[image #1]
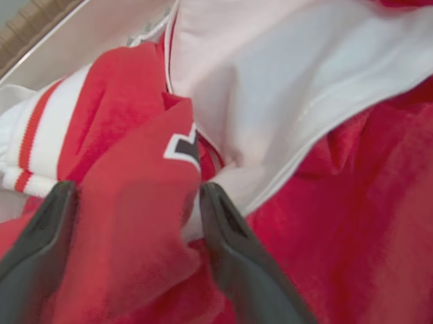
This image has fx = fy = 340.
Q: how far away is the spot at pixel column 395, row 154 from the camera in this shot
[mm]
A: 157 millimeters
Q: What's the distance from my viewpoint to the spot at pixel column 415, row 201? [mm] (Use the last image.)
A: 148 millimeters
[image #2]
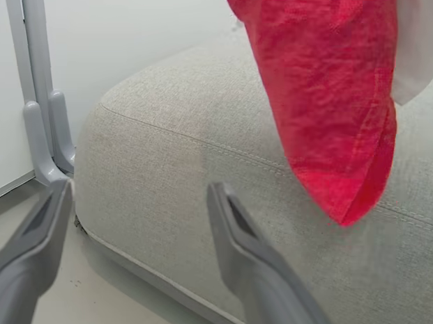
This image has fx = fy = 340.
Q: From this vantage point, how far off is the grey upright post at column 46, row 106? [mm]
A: 710 millimeters
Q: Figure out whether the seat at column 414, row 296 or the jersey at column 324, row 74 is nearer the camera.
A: The jersey
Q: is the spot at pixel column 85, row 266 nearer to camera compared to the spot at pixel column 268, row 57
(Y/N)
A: N
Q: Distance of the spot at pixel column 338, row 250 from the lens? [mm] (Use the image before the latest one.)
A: 147 millimeters
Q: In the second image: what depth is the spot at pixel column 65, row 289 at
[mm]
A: 553 millimeters
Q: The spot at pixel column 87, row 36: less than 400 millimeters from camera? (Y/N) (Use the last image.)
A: N
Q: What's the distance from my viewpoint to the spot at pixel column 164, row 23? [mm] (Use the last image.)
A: 1022 millimeters
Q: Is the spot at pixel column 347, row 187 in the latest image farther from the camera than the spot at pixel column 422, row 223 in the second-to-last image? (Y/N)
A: Y
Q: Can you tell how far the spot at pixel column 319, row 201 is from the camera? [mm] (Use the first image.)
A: 154 millimeters
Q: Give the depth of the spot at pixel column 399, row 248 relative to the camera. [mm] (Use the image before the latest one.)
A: 140 millimeters
